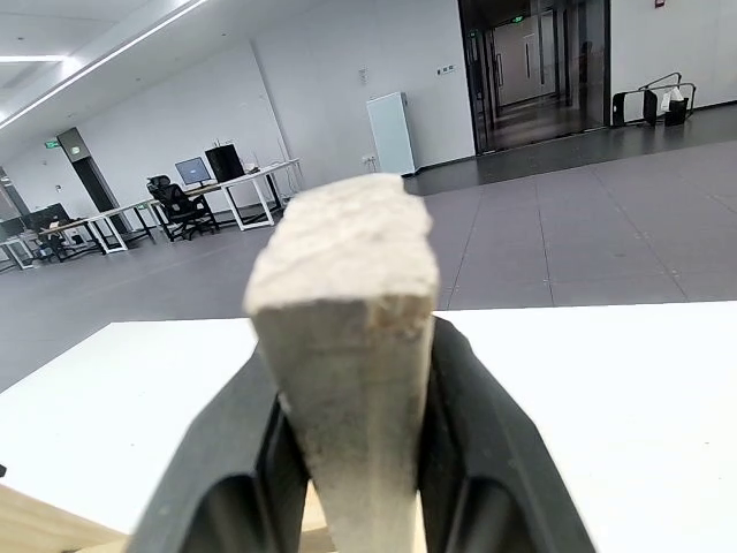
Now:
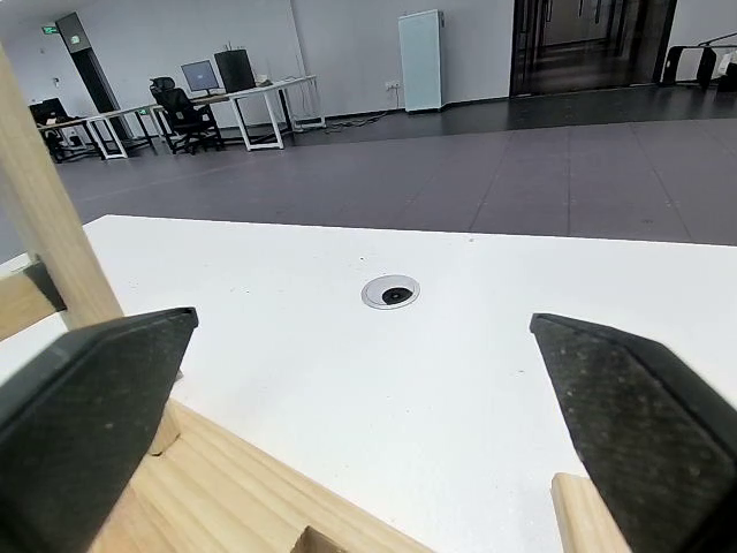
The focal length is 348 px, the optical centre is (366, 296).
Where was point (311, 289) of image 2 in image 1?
hidden
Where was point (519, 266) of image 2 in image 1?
[476, 342]
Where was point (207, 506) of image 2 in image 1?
out of view
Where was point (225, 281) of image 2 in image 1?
[220, 382]
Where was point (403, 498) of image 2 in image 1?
out of view
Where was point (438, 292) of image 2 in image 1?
hidden
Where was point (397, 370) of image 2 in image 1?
hidden
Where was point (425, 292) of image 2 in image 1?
hidden
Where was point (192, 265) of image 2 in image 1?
[191, 368]
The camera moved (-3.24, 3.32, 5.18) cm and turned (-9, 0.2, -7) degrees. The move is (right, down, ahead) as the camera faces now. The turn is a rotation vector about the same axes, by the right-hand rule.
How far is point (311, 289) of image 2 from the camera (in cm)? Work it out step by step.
In image 1: hidden, so can't triangulate
Depth ≈ 36.7 cm
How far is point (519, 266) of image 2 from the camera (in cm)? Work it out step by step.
In image 1: (476, 342)
Lens distortion: small
Without the rotation = (476, 342) rotated by (9, -0.2, 7) degrees = (470, 300)
Shift in x = 470 - 519 = -49 px
Pixels from centre = 470 - 366 = 104 px
Depth = (focal length · move right - pixels from centre · move ahead) / shift = (348 · (-3.24) - 104 · 5.18) / (-49) = (-1127.52 - 538.72) / (-49) = -1666.24 / (-49) = 34.0 cm
